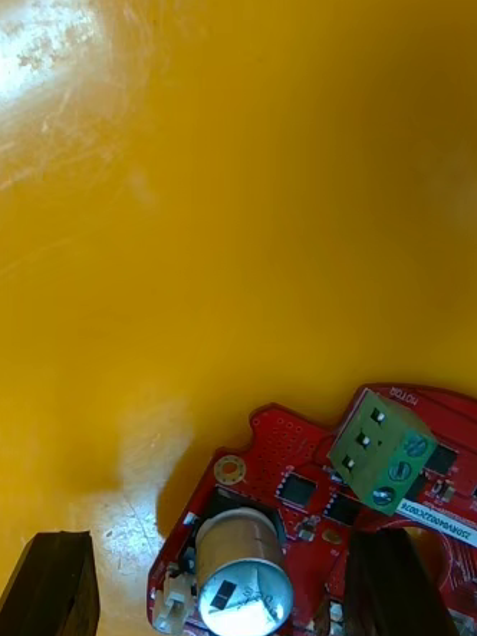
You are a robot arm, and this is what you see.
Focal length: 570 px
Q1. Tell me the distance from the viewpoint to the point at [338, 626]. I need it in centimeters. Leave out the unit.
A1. 11.6

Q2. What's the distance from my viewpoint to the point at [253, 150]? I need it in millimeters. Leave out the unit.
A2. 92

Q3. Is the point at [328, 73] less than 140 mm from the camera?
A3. yes

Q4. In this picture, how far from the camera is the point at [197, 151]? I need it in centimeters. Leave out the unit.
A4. 9.1

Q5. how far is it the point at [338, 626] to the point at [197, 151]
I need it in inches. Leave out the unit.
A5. 3.8

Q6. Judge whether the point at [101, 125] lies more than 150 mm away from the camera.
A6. no

